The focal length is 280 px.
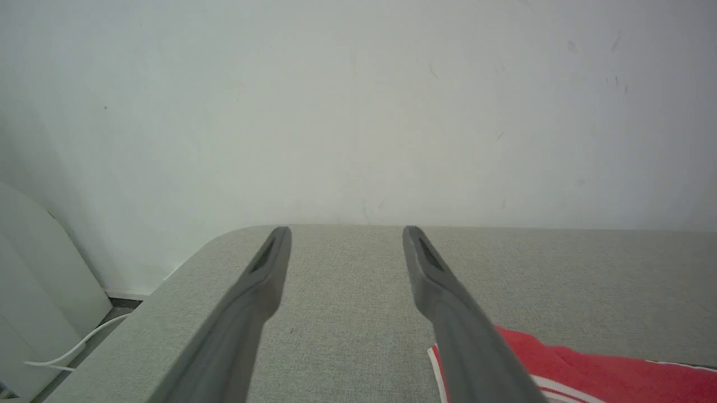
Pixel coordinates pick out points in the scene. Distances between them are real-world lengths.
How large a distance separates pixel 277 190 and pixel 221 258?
0.189 meters

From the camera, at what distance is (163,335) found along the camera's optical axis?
278 millimetres

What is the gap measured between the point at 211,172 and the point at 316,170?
0.221 m

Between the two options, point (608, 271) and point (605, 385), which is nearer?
point (605, 385)

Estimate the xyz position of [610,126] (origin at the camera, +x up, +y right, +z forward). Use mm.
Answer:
(109, 411, 427)

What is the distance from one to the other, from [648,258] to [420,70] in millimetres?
380

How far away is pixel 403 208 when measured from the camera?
0.544 m

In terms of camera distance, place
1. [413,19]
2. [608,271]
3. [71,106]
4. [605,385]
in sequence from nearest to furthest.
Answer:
[605,385] < [608,271] < [413,19] < [71,106]

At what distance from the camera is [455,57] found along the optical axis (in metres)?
0.412

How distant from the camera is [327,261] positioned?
370 mm

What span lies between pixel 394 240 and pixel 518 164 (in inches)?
10.66

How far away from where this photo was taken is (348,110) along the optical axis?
1.540 ft

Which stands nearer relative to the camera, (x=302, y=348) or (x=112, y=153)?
(x=302, y=348)

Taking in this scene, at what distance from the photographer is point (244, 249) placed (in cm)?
42.5

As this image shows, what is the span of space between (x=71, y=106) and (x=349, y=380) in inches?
29.10

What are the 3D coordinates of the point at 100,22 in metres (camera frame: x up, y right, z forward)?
(0.303, -0.452, 0.455)

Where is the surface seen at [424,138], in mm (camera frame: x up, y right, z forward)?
(95, 117, 475)

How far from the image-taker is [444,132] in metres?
0.465

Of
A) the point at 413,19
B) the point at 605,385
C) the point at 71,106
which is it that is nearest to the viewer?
the point at 605,385

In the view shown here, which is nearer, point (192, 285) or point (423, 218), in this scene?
point (192, 285)

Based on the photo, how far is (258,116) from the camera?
495 mm

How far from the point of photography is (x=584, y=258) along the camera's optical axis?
314mm

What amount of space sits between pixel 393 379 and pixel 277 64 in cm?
46.1
